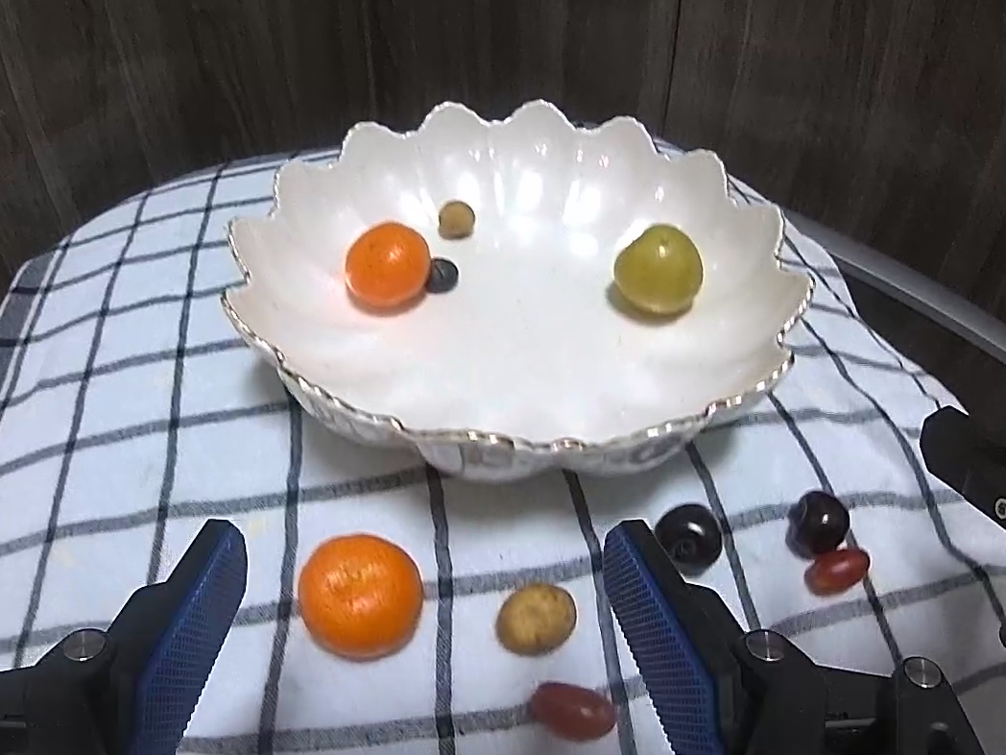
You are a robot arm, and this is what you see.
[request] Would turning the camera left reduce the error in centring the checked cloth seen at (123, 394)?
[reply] Yes
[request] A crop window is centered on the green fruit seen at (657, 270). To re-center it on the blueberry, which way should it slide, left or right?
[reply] Left
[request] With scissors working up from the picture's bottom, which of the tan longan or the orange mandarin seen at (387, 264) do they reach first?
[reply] The tan longan
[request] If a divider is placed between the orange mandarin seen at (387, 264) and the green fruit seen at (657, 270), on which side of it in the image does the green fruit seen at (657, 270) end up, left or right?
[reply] Right
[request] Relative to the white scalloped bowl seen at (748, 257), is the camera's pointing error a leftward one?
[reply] Yes
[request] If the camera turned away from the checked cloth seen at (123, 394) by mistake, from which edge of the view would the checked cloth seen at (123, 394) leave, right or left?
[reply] Left
